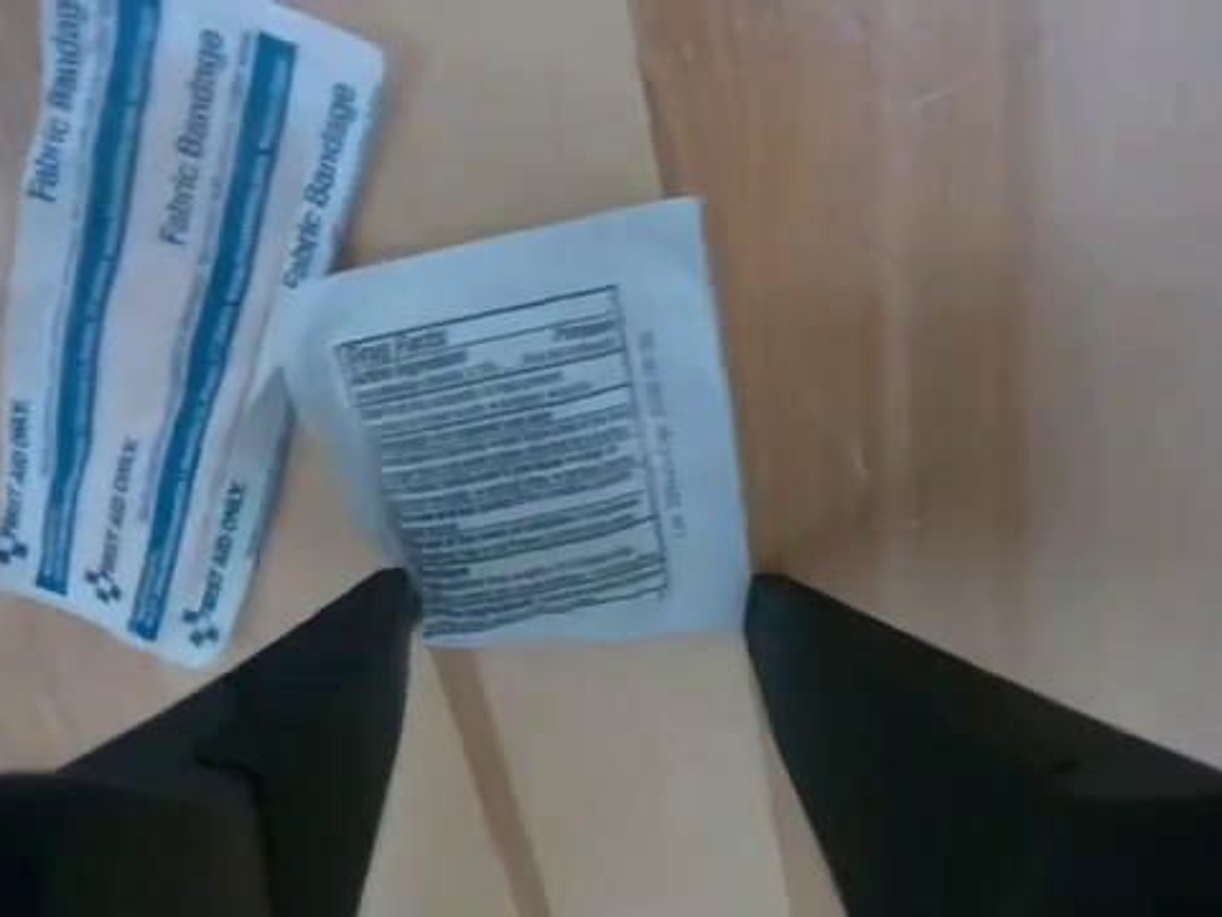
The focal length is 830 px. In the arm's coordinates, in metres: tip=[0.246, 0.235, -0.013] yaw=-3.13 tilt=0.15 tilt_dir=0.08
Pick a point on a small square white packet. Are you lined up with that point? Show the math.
Small square white packet: at (530, 436)
Spot straight below the gripper: (586, 602)
Offset right in the picture ≈ -0.007 m
Offset up in the picture ≈ 0.026 m
Picture right, in the arm's axes = (cos(yaw), sin(yaw)) = (cos(-3.13), sin(-3.13)) = (-1.000, -0.012)
Picture up, in the arm's axes = (-sin(yaw), cos(yaw)) = (0.012, -1.000)
Move = offset right × picture right + offset up × picture up = -0.007 × (-1.000, -0.012) + 0.026 × (0.012, -1.000) = (0.007, -0.026) m
Goal = tip + move = (0.246, 0.235) + (0.007, -0.026) = (0.253, 0.209) m
Distance to move = √(0.007² + (-0.026)²) = 0.027 m
Lined up (within 0.02 m)? 0.027 ≥ 0.02, so no
